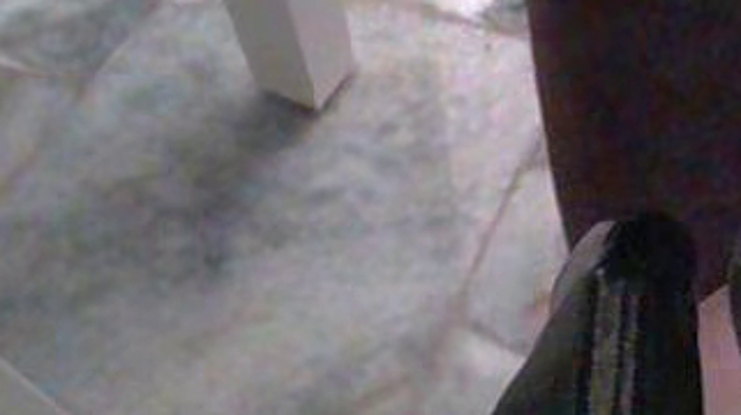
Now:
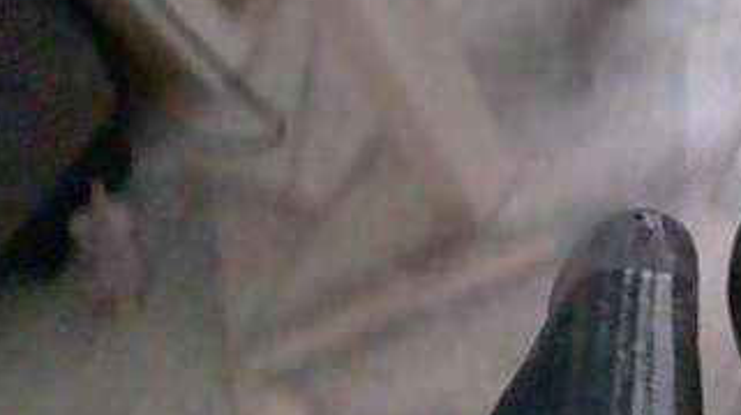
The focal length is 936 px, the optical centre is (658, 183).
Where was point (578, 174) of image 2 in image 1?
[192, 406]
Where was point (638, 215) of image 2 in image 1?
moved
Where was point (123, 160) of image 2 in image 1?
out of view
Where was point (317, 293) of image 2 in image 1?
out of view
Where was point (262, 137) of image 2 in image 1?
out of view
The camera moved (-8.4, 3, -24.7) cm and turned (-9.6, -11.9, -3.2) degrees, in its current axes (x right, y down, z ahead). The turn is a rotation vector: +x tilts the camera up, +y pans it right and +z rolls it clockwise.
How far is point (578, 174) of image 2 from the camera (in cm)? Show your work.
In image 1: (192, 406)
Lens distortion: small
With the camera's turn undone = (192, 406) rotated by (9.6, 11.9, 3.2) degrees = (416, 216)
Disparity in x = 416 - 578 = -162 px
Pixels from centre = 416 - 658 = -242 px
Depth = (focal length * move right - pixels from centre * move ahead) / disparity = (936 * (-8.4) - (-242) * (-24.7)) / (-162) = (-7862.4 - 5977.4) / (-162) = -13839.8 / (-162) = 85.4 cm
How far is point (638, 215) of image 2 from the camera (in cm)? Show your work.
In image 1: it moved, so can't triangulate
Depth ≈ 9.5 cm
